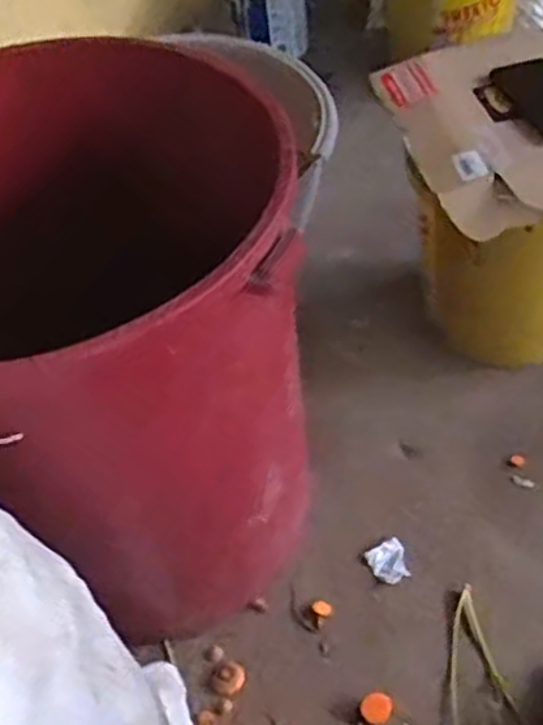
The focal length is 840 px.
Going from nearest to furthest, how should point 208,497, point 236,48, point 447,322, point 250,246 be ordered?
point 250,246, point 208,497, point 447,322, point 236,48

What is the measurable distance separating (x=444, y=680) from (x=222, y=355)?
0.506 meters

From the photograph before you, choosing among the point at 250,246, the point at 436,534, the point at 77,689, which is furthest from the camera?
the point at 436,534

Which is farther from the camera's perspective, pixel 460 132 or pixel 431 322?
pixel 431 322

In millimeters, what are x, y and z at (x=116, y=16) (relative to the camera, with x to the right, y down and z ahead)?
(-317, -716, 1760)

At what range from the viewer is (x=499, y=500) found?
1.092m

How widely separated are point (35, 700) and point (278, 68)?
1.365 metres

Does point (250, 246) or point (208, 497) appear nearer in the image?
point (250, 246)

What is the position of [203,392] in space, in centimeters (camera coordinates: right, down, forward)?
(-5.7, 2.6, 72.4)

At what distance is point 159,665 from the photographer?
0.957m

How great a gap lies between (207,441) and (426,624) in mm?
389

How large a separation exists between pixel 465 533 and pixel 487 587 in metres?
0.079

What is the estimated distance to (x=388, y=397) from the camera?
1201mm

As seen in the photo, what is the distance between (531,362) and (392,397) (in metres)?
0.239

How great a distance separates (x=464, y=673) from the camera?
0.939 metres

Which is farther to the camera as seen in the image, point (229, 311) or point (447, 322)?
point (447, 322)

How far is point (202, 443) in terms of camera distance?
2.620 ft

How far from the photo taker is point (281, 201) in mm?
634

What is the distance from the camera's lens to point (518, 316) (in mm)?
1188

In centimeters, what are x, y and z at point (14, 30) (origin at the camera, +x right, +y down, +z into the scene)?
(-45.6, -59.5, 154.3)

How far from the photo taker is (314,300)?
1304mm

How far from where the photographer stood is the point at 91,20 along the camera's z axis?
5.163 ft

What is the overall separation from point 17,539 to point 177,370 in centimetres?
19.7
